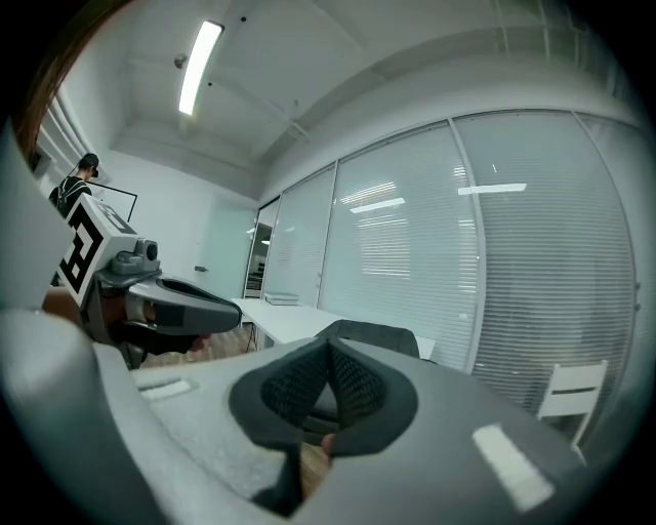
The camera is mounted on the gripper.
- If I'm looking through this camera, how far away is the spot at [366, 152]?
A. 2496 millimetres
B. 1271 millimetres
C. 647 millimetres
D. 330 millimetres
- B.
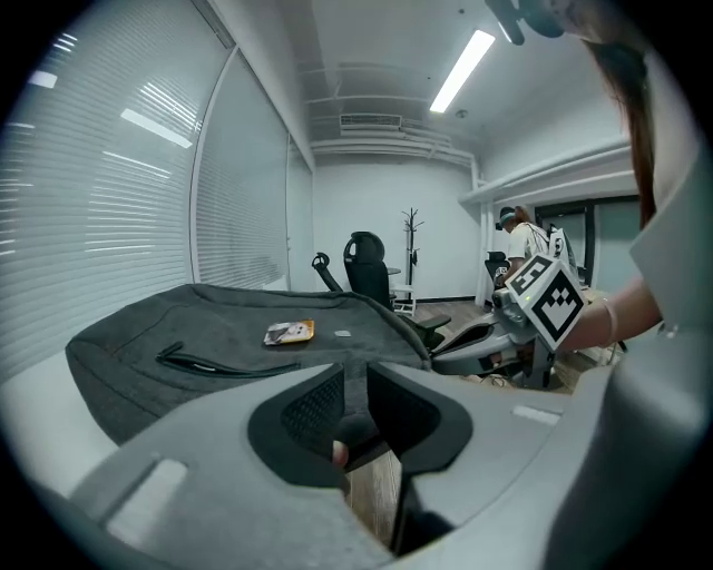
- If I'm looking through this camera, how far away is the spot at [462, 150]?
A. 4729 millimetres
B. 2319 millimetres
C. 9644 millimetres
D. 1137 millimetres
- B.
